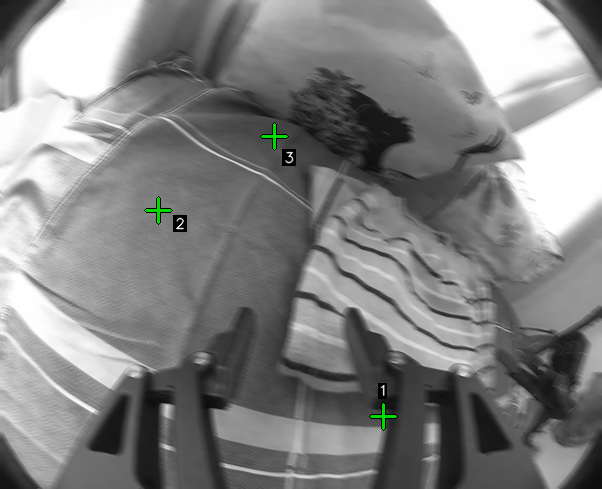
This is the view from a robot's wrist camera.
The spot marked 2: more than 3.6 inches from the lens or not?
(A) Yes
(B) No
(A)
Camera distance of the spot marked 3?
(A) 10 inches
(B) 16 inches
(A)
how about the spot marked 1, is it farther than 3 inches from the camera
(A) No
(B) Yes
(B)
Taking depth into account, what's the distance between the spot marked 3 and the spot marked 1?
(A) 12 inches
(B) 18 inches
(A)
